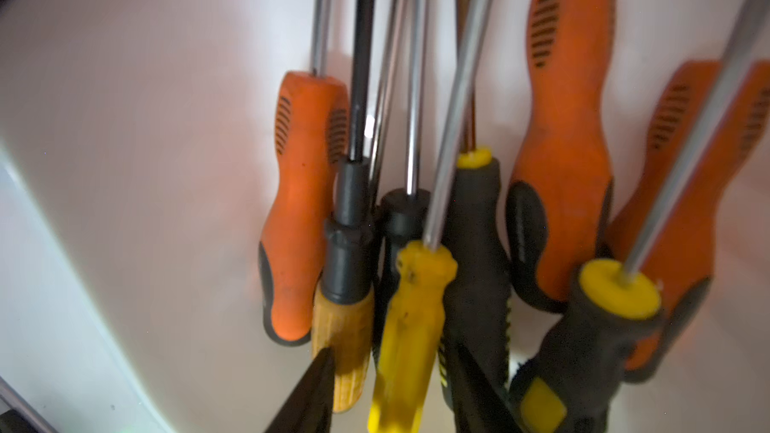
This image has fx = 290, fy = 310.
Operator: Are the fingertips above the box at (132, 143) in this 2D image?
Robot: no
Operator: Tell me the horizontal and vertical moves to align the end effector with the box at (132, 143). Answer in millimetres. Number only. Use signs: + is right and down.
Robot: -67, -68
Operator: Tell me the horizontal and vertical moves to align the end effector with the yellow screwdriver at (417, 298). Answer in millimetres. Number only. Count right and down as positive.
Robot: 4, -29
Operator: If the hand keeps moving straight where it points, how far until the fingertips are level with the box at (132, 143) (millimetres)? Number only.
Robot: 6
